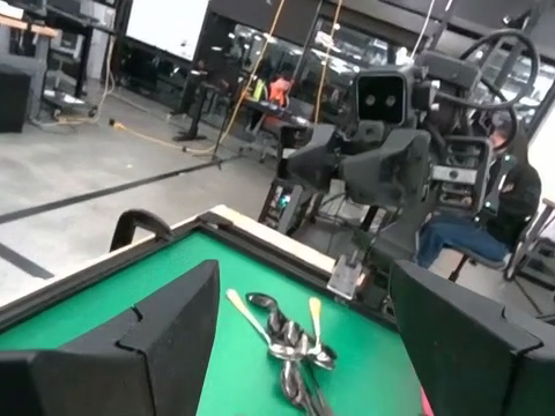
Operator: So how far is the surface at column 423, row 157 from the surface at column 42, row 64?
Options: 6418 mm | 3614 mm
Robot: 3614 mm
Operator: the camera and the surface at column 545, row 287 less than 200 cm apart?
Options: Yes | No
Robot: No
